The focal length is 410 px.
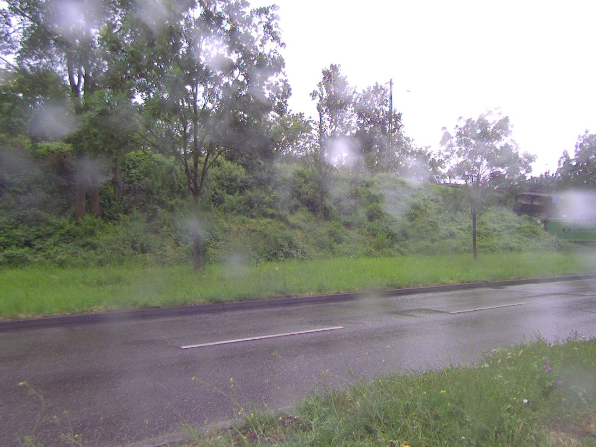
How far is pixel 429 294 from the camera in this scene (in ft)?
45.5

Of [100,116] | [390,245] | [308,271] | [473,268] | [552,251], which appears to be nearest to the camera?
[100,116]

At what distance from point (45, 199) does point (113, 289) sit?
8.79 m

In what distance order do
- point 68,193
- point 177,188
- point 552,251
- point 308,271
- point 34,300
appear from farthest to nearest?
point 552,251
point 177,188
point 68,193
point 308,271
point 34,300

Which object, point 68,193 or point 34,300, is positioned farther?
point 68,193

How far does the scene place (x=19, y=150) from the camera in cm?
1905

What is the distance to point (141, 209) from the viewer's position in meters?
19.0

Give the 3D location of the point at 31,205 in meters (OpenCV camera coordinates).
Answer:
(-10.24, -0.67, 15.54)

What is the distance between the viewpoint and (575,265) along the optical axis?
19491 millimetres

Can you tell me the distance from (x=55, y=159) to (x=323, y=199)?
573 inches

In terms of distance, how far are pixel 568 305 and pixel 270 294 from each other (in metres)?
6.94

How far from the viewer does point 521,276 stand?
52.9 feet

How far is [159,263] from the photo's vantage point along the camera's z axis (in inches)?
582

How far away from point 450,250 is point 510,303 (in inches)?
560

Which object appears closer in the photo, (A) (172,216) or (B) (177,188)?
(A) (172,216)

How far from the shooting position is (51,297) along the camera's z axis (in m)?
8.46

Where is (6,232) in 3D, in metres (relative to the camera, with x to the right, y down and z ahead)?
(-10.25, 0.30, 14.20)

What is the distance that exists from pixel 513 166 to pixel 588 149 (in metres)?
16.2

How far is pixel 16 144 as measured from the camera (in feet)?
65.8

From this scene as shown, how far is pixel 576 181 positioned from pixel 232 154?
26.5 m

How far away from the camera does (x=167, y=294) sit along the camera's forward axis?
9.42 meters

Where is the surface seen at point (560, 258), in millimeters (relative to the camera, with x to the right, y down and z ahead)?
(13783, 1779, 22112)

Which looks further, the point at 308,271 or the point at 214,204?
the point at 214,204
